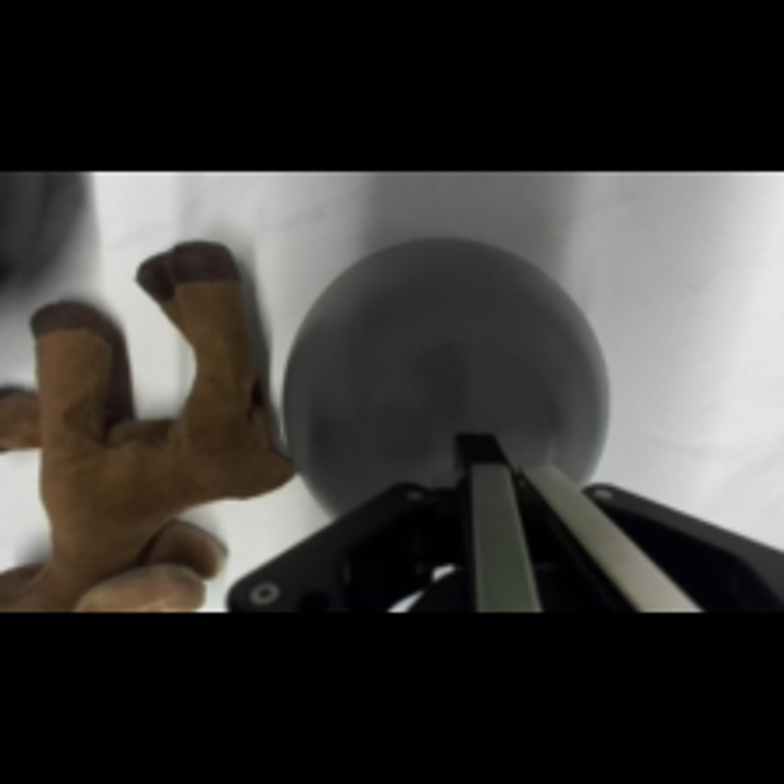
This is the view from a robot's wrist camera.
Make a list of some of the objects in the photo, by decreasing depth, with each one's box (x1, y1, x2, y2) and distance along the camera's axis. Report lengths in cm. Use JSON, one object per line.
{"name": "brown stuffed animal", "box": [0, 242, 294, 612], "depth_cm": 19.3}
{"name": "gray bowl", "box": [284, 242, 609, 514], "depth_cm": 17.3}

